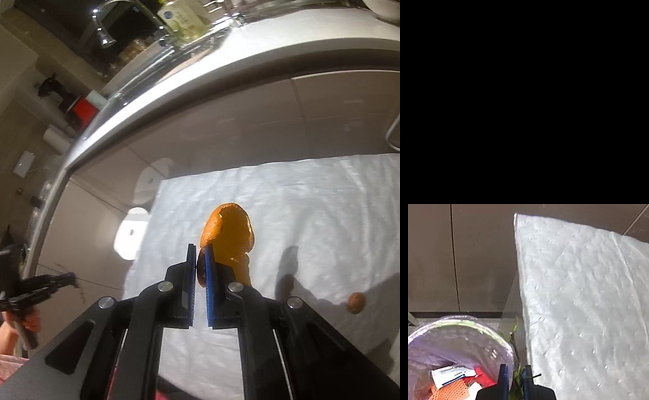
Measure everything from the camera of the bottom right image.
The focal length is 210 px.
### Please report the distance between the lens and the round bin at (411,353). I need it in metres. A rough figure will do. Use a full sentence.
The round bin at (411,353) has a depth from the camera of 0.36 meters.

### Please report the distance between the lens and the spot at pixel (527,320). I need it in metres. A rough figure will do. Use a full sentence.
The spot at pixel (527,320) has a depth from the camera of 0.25 meters.

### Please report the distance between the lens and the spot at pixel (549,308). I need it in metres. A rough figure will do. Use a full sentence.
The spot at pixel (549,308) has a depth from the camera of 0.27 meters.

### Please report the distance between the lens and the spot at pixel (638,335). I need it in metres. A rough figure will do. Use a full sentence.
The spot at pixel (638,335) has a depth from the camera of 0.29 meters.

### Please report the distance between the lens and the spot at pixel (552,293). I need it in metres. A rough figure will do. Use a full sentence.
The spot at pixel (552,293) has a depth from the camera of 0.28 meters.

